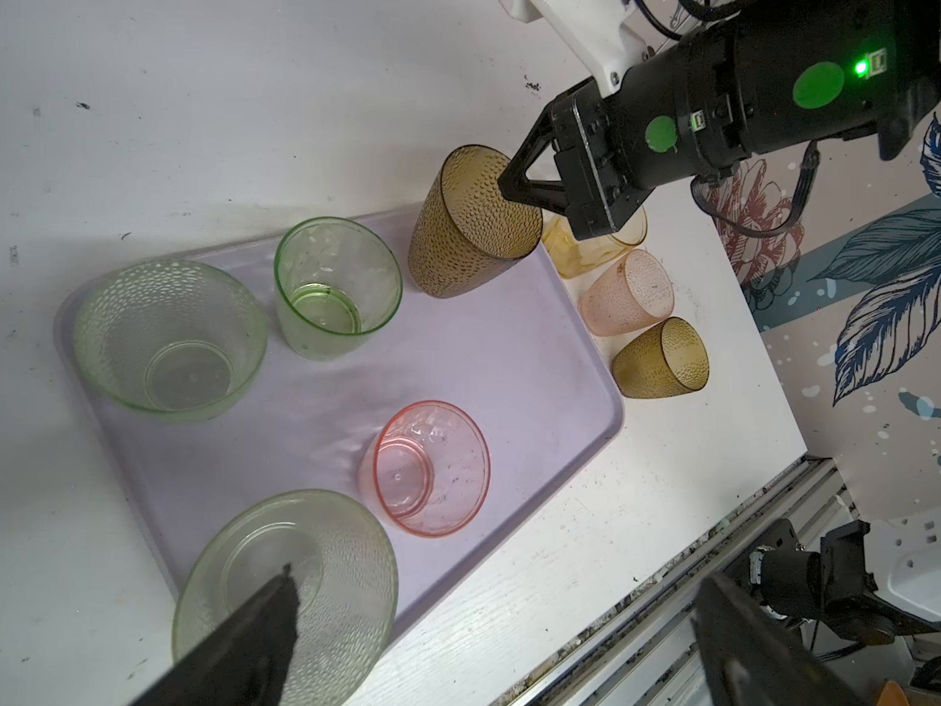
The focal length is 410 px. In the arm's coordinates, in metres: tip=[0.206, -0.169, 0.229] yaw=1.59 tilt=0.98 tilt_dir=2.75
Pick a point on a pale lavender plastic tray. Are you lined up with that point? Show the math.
Pale lavender plastic tray: pixel (495, 349)
Where the gripper would land, going straight down: (364, 573)
Error right in the image ≈ 0.129 m
Error up in the image ≈ 0.169 m
Image right, in the arm's axes = (cos(yaw), sin(yaw)) = (cos(1.59), sin(1.59)) = (-0.019, 1.000)
Image up, in the arm's axes = (-sin(yaw), cos(yaw)) = (-1.000, -0.019)
Move = error right * image right + error up * image up = 0.129 * (-0.019, 1.000) + 0.169 * (-1.000, -0.019) = (-0.171, 0.126) m
Target = tip + move = (0.206, -0.169) + (-0.171, 0.126) = (0.035, -0.043) m
Length of the move = sqrt((-0.171)^2 + 0.126^2) = 0.212 m
Lined up (within 0.02 m)? 0.212 >= 0.02, so no
